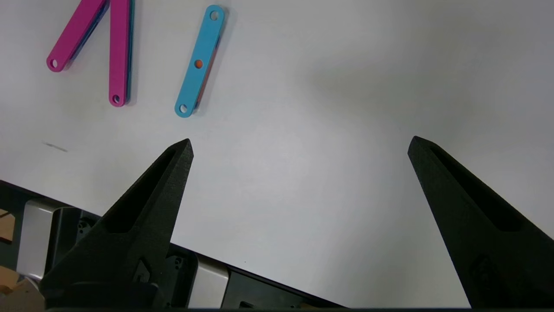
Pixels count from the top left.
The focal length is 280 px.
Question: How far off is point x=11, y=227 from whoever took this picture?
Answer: Relative to the camera, point x=11, y=227 sits at a depth of 49.4 centimeters.

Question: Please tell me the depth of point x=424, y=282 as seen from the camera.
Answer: Point x=424, y=282 is at a depth of 31.5 centimeters.

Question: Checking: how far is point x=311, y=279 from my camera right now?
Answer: Point x=311, y=279 appears at a camera distance of 33.8 centimeters.

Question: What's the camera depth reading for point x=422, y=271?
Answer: In this image, the depth of point x=422, y=271 is roughly 31.3 centimeters.

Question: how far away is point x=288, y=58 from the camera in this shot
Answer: Point x=288, y=58 is at a depth of 29.1 centimeters.

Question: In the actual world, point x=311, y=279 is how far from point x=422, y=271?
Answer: The estimated distance from point x=422, y=271 to point x=311, y=279 is 12.6 centimeters.

